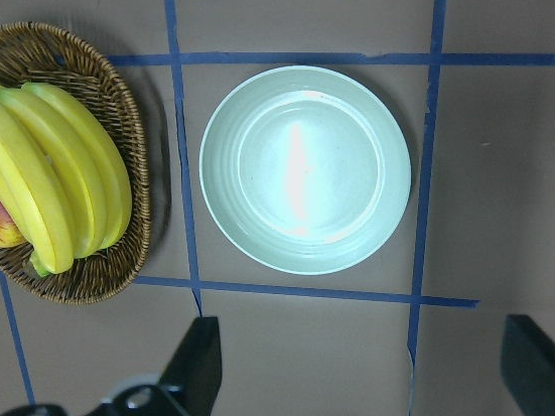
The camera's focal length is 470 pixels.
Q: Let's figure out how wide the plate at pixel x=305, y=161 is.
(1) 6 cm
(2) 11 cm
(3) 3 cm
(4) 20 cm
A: 4
